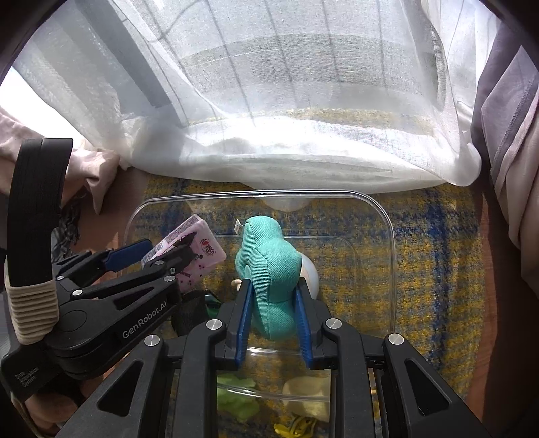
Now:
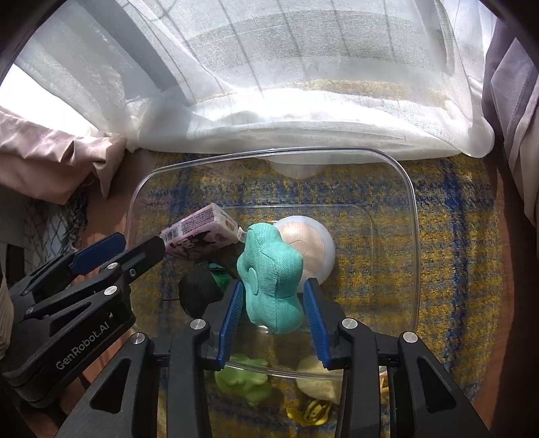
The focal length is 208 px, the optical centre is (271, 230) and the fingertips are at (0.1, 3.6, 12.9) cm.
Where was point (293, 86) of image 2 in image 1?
[284, 115]
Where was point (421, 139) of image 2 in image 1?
[407, 171]
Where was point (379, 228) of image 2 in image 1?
[362, 260]
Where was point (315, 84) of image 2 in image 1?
[306, 112]
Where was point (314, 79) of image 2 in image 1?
[306, 108]
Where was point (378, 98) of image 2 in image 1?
[367, 127]
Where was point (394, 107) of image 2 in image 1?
[382, 139]
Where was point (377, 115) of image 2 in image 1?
[365, 148]
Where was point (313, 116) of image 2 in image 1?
[303, 146]
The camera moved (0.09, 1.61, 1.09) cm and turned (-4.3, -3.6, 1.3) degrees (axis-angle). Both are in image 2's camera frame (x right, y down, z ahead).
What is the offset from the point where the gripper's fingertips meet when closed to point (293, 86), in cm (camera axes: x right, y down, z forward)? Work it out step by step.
Same point in image 1: (284, 115)
Lens distortion: too large to triangulate
Depth ≈ 22.4 cm
Right of the camera ≈ 3.0 cm
Down from the camera ≈ -18.8 cm
Offset = (right, down, depth) - fingertips = (3.0, -18.8, 22.4) - (0.1, 3.6, 12.9) = (2.9, -22.4, 9.5) cm
Between the fingers? no
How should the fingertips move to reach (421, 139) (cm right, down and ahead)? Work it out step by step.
Same point in image 1: (407, 171)
Lens distortion: too large to triangulate
Depth ≈ 17.4 cm
Right of the camera ≈ 17.1 cm
Down from the camera ≈ -10.3 cm
Offset = (right, down, depth) - fingertips = (17.1, -10.3, 17.4) - (0.1, 3.6, 12.9) = (17.0, -13.9, 4.5) cm
Between the fingers? no
